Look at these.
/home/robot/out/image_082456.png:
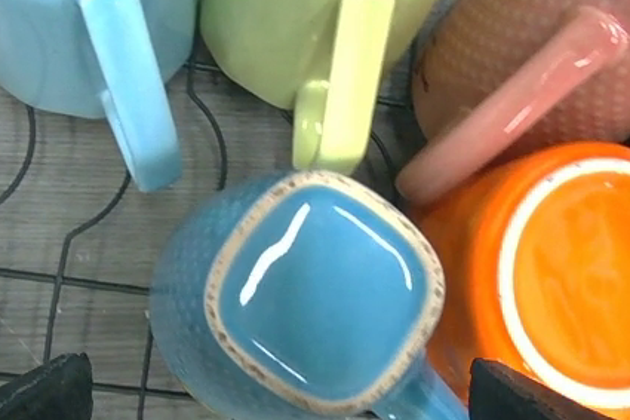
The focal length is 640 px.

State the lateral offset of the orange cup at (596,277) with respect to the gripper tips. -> right: 89 mm
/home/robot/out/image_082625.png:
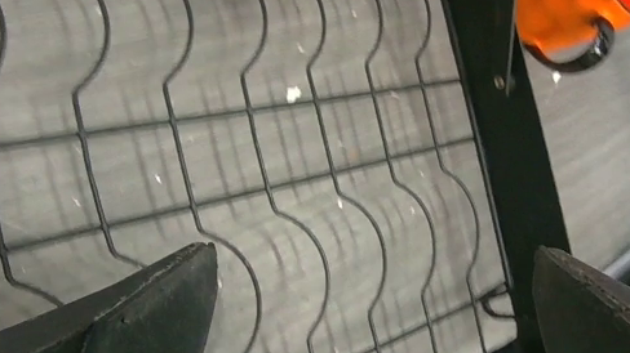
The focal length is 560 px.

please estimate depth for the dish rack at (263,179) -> 280 mm
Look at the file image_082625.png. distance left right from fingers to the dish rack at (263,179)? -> left: 57 mm
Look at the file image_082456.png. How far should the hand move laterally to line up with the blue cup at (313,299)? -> right: 8 mm
